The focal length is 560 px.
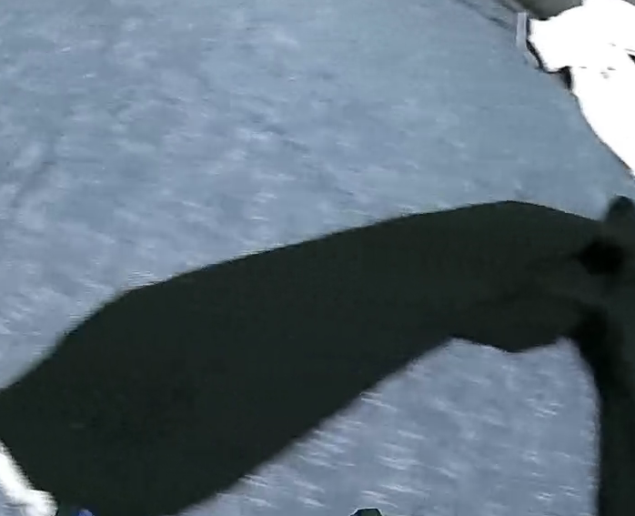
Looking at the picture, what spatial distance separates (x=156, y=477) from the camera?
18.3 centimetres

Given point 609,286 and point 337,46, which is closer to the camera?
point 609,286

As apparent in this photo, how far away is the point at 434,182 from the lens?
1.235ft

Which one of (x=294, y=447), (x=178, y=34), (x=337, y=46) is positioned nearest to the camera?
(x=294, y=447)

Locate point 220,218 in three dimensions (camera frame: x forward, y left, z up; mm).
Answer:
(269, 46, 19)

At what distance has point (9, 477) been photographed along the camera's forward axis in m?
0.16

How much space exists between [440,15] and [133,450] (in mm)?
603

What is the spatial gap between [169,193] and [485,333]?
17.9cm

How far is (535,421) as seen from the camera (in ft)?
0.96

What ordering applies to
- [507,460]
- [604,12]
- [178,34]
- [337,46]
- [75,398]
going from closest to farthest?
[75,398] → [507,460] → [178,34] → [337,46] → [604,12]

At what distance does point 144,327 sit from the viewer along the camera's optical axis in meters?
0.21

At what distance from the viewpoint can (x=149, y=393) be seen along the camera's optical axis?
19.6 cm

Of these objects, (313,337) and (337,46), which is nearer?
(313,337)

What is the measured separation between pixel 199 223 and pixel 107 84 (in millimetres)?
112

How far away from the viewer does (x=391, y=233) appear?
28.9cm

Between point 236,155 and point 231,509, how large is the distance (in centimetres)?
18.7

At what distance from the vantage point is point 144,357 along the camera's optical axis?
201mm

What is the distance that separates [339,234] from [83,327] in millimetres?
133

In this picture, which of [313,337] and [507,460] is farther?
[507,460]

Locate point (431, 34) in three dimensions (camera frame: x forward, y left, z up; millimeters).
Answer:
(561, -127, 241)

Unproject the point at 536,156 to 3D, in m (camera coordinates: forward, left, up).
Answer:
(0.491, -0.204, 0.099)

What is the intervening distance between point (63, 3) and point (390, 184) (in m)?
0.26

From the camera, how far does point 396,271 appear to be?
0.898 ft
